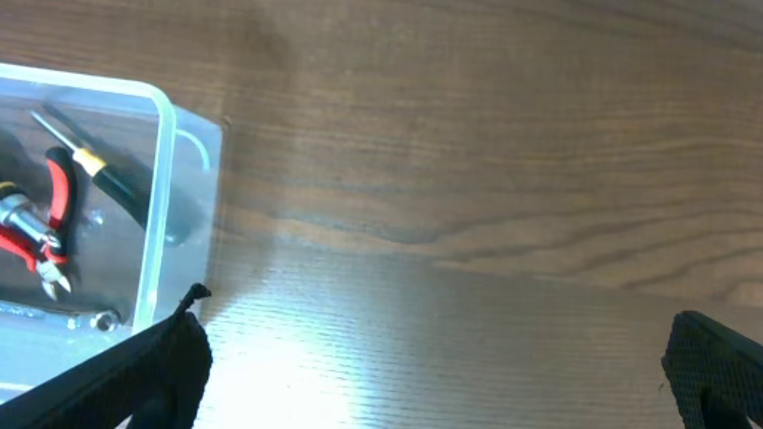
The pliers located at x=45, y=258: how far in front of the fingers, along the direction the hand points? Reply in plain English.
Along the tool axis, the pliers located at x=45, y=258 sits beyond the tool tip by 20.8 cm.
In order to align with the pliers located at x=45, y=258, should the arm translate left or right? Reply in plain English.
For alignment with the pliers located at x=45, y=258, the direction of travel is left.
